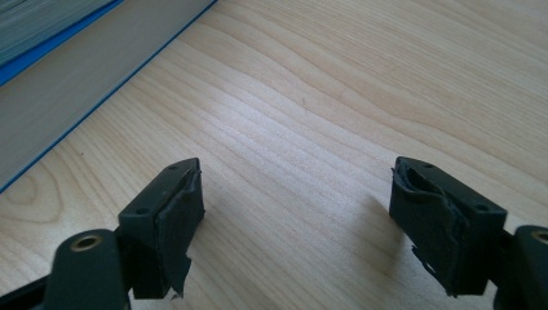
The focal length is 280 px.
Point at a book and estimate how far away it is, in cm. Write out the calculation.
Location: (53, 93)
Opposite edges: (62, 44), (107, 96)
Size in the image = √((107 − 62)² + (96 − 44)²) = 69 px
Actual size ≈ 2.8 cm
Distance from the camera = focal length × actual size ÷ size in the image = 280 × 2.8 ÷ 69 = 11.4 cm
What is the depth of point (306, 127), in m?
0.13
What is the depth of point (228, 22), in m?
0.16
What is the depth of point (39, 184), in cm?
10.9
